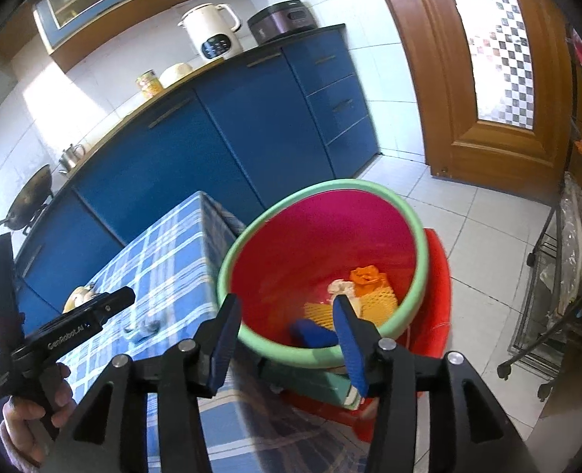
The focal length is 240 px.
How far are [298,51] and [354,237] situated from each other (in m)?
0.810

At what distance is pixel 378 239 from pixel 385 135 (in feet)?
3.409

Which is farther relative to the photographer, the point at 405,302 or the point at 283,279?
the point at 283,279

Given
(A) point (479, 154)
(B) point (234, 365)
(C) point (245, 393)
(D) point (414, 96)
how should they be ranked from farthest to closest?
(D) point (414, 96), (A) point (479, 154), (B) point (234, 365), (C) point (245, 393)

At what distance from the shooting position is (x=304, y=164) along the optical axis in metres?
0.947

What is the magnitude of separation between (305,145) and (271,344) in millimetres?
860

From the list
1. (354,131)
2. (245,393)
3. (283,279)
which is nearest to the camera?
(245,393)

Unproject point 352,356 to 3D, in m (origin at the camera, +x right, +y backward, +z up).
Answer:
(0.024, -0.081, -0.046)

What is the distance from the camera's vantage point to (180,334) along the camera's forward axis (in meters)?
0.228

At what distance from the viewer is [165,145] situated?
1.946 feet

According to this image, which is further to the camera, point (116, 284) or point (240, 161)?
point (240, 161)

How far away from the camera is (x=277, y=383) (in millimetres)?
407

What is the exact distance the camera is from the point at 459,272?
64.2 centimetres

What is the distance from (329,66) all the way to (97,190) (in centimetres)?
100.0

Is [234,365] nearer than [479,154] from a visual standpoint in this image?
Yes

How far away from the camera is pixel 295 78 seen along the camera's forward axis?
30.17 inches

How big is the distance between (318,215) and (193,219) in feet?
0.727

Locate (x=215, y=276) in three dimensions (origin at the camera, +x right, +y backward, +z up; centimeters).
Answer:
(-9.9, -29.4, -5.2)

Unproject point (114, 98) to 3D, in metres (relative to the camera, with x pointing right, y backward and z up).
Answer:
(-0.829, -0.738, 0.660)

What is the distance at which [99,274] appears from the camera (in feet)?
1.530

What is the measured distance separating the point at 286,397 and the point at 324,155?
3.029 ft

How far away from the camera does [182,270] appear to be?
1.011ft

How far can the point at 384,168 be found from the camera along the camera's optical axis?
1167mm
